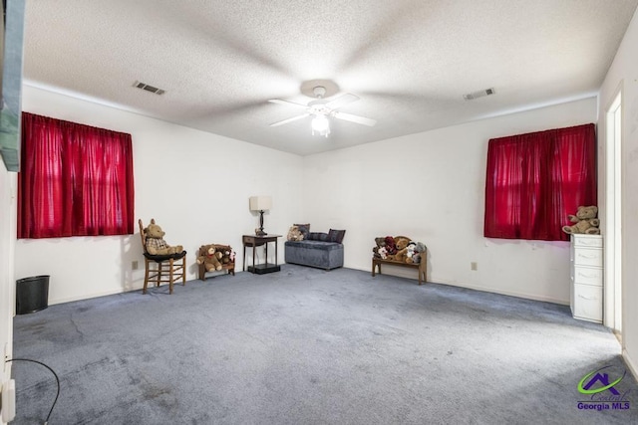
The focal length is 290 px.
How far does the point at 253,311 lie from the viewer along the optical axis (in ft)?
10.7

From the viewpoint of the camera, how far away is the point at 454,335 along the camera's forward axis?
2.64m

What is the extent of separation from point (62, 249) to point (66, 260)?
0.14m

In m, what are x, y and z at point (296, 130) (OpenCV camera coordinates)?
(-0.38, -1.39, 4.83)

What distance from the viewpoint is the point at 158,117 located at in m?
4.31

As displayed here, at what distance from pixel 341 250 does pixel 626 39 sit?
4.66m

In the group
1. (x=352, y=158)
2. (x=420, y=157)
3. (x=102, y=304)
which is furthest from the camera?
(x=352, y=158)

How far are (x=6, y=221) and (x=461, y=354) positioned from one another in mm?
3000

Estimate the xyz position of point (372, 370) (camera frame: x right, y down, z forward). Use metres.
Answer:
(0.38, 1.14, 2.05)

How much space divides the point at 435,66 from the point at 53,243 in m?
4.76

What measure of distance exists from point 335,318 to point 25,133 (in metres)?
4.05

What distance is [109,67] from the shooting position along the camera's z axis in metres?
2.80

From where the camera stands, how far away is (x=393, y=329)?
2.78 metres

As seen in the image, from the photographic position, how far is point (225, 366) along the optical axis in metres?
2.09

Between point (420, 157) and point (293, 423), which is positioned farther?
point (420, 157)

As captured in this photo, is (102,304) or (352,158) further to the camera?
(352,158)

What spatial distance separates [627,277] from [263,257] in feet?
17.0

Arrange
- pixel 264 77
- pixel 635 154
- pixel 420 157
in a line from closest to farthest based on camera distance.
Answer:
pixel 635 154, pixel 264 77, pixel 420 157

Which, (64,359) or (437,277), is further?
(437,277)

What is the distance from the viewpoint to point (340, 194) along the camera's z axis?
612cm

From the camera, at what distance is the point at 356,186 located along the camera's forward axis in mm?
5863

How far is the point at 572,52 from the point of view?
8.18 ft

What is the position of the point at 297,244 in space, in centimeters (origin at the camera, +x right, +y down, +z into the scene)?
(-45, 68, 604)
